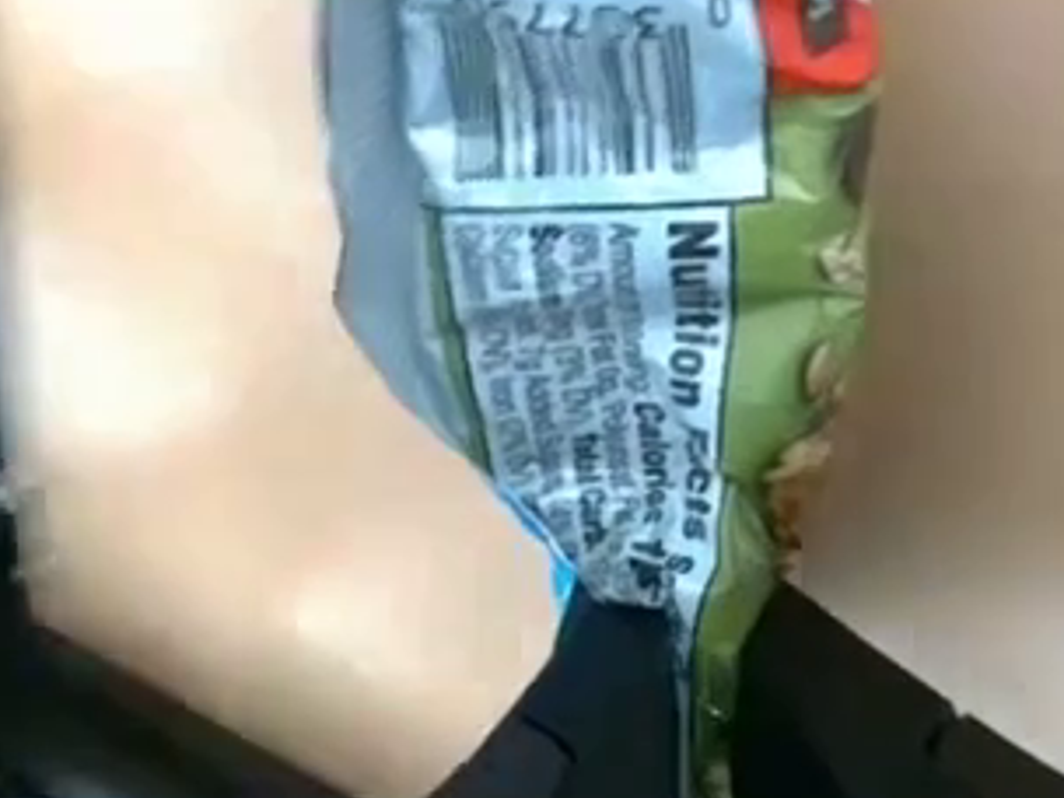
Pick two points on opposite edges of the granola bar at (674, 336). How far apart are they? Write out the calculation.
Actual span ~ 4.1 cm
Edges: (355, 336), (855, 336)
Apparent span = 855 - 355 = 500 px
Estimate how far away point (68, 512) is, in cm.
18.1
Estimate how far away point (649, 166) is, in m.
0.079
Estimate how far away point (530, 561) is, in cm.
13.3
